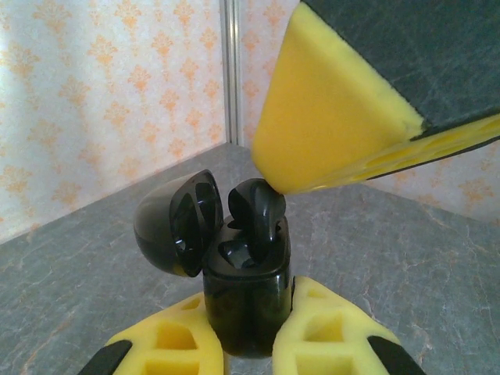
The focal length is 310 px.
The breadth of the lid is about 2.1 centimetres.
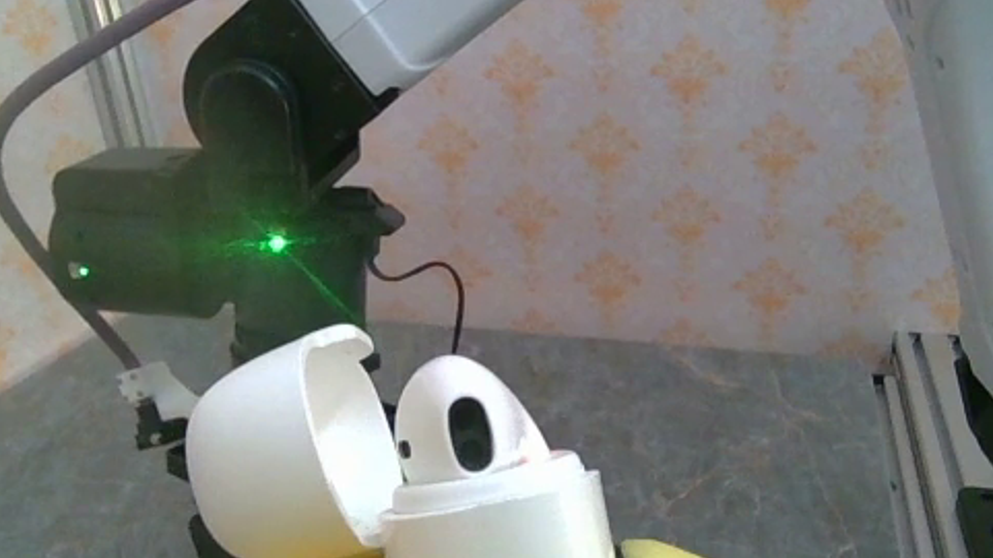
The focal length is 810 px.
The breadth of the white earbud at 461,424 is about 1.2 centimetres.
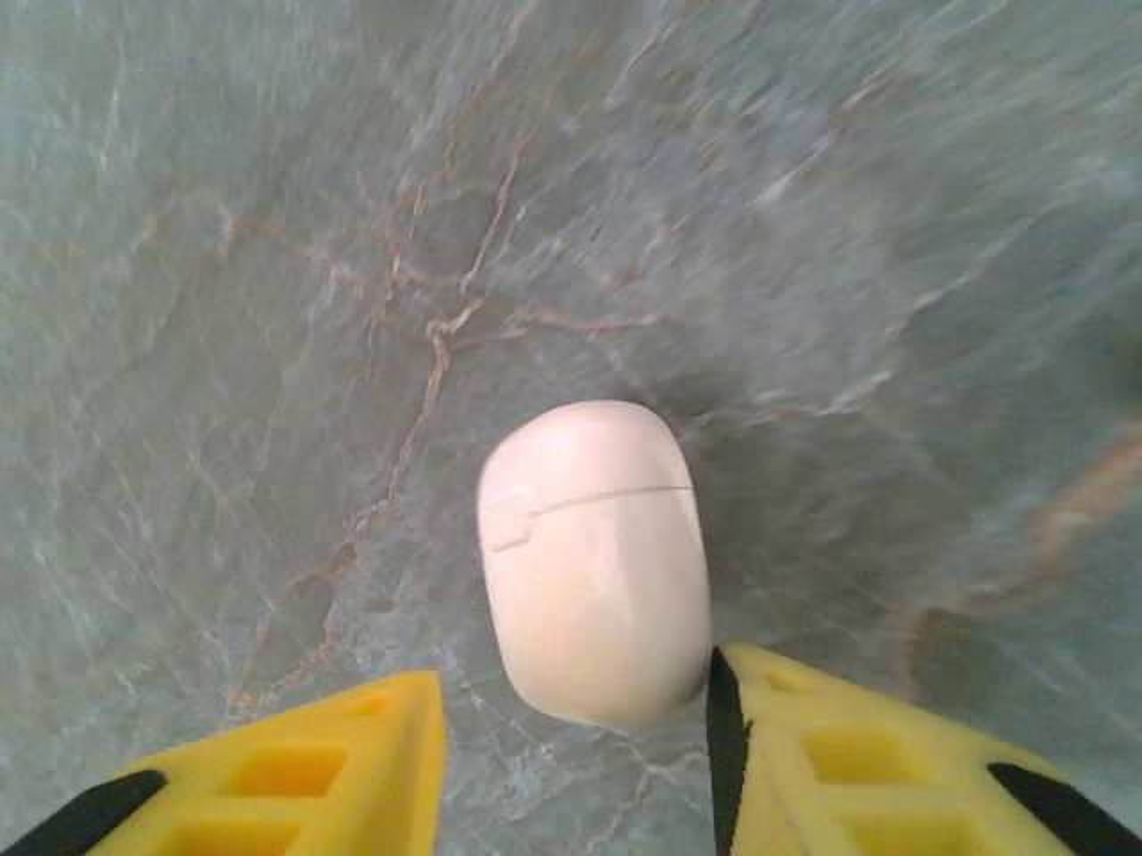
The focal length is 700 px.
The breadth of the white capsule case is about 2.8 centimetres.
